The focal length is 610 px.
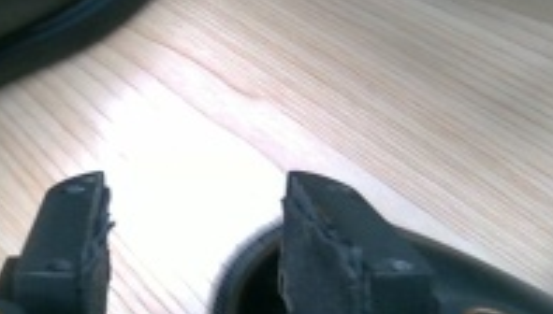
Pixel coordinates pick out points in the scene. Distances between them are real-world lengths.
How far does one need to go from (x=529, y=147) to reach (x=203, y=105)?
104 mm

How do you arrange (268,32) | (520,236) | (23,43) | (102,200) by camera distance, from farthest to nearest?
1. (268,32)
2. (23,43)
3. (520,236)
4. (102,200)

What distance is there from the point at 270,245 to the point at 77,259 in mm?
111

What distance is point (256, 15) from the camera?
0.789ft

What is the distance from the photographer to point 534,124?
0.698 ft

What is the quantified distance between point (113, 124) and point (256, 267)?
79 mm

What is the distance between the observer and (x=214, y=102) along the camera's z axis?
8.68 inches

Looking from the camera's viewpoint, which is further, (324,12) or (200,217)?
(324,12)

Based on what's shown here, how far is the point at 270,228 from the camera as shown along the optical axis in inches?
7.57

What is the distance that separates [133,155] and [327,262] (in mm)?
135

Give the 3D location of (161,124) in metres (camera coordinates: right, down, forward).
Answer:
(-0.041, -0.012, 0.216)

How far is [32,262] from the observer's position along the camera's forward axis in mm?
73

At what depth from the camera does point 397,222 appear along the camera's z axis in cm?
19.6

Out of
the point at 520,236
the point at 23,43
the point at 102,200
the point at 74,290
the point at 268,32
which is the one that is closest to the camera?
the point at 74,290

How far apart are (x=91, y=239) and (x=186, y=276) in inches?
4.30

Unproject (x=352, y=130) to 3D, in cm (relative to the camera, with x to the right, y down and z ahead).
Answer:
(2.4, -0.9, 21.3)

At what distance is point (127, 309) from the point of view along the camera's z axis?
0.182 meters

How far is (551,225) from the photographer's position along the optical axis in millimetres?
195

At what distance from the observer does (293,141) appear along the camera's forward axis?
0.212m

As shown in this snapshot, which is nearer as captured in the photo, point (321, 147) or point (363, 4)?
point (321, 147)

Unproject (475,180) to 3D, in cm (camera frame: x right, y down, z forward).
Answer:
(5.9, 0.8, 20.3)

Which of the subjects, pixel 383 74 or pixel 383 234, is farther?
pixel 383 74

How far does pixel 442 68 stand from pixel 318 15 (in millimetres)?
48
